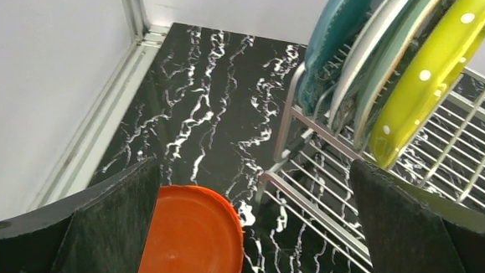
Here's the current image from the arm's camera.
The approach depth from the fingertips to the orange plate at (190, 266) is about 4.8 cm.
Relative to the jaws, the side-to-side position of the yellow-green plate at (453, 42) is 12.4 cm to the right.
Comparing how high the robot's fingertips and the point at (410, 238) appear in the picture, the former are higher.
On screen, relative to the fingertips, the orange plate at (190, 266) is lower.
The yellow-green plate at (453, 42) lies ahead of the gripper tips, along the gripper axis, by 9.4 cm.
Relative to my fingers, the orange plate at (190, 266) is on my left.
